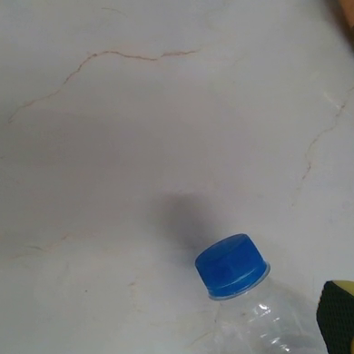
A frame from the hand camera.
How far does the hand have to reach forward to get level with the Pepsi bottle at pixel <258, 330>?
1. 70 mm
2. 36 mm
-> 1. 70 mm
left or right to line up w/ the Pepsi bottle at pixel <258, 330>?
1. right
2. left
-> 1. right
